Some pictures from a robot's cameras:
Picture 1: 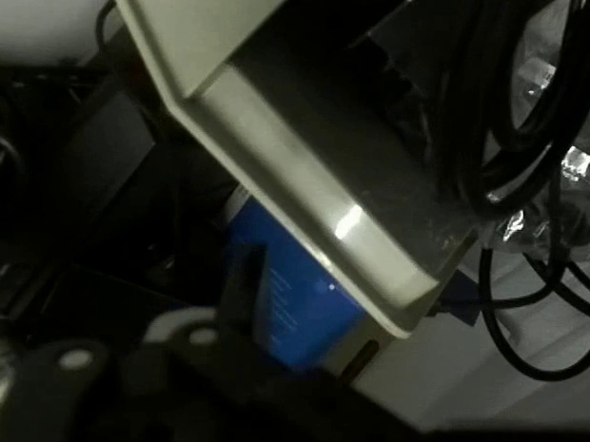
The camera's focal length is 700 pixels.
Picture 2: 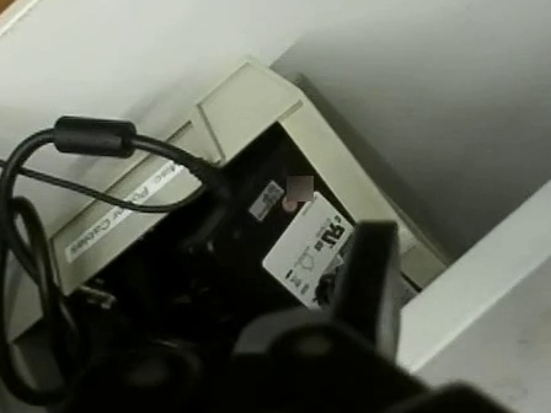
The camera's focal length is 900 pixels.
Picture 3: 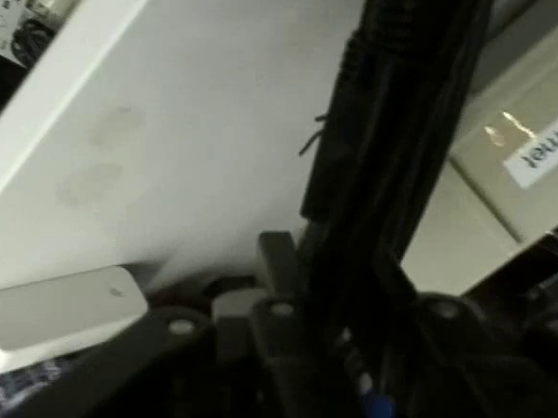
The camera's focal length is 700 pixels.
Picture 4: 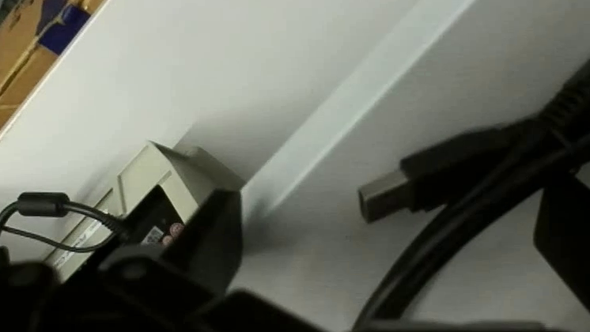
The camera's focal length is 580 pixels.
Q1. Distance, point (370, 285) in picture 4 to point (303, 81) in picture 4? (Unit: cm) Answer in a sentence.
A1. The 3D distance between point (370, 285) in picture 4 and point (303, 81) in picture 4 comes to 34.3 centimetres.

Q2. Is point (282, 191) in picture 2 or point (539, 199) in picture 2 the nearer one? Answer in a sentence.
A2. Of point (282, 191) in picture 2 and point (539, 199) in picture 2, the shallower in depth is point (539, 199) in picture 2.

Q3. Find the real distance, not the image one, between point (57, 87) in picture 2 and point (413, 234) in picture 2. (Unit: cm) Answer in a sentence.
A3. The Euclidean distance from point (57, 87) in picture 2 to point (413, 234) in picture 2 measures 21.8 centimetres.

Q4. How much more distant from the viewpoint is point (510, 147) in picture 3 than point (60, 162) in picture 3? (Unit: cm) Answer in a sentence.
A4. Behind point (60, 162) in picture 3, at a greater camera distance, sits point (510, 147) in picture 3, by 5.0 centimetres.

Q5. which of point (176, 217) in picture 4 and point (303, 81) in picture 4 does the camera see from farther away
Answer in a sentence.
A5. Between point (176, 217) in picture 4 and point (303, 81) in picture 4, the object deeper in the scene is point (303, 81) in picture 4.

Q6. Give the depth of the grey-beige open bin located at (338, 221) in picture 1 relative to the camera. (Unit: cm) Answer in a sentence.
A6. The grey-beige open bin located at (338, 221) in picture 1 appears at a camera distance of 19.6 centimetres.

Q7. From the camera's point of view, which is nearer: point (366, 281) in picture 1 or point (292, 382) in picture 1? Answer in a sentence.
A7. Looking at point (366, 281) in picture 1 and point (292, 382) in picture 1, what sits nearer the lens is point (292, 382) in picture 1.

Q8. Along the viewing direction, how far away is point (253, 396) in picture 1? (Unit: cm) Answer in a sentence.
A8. The range from the camera to point (253, 396) in picture 1 is 9.3 centimetres.

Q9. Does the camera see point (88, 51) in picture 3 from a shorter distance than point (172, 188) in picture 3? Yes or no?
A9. Yes

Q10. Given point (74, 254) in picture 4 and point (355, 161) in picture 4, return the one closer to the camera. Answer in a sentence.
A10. In the depth comparison of point (74, 254) in picture 4 and point (355, 161) in picture 4, the closer one is point (355, 161) in picture 4.

